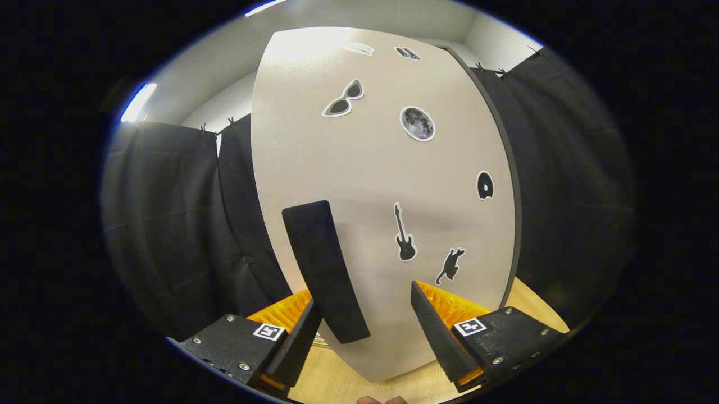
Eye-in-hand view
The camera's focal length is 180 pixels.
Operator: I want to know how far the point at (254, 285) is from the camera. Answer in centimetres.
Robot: approximately 87.3 centimetres
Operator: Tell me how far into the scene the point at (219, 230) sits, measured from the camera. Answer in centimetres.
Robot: approximately 79.6 centimetres
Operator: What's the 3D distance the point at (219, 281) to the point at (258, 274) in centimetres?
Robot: approximately 26.9 centimetres
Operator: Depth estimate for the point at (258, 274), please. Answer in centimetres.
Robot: approximately 90.4 centimetres
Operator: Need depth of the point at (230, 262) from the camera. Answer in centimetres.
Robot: approximately 80.5 centimetres
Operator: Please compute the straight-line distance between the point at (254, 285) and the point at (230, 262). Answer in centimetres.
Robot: approximately 21.3 centimetres
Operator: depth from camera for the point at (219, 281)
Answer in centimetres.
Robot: approximately 71.2 centimetres
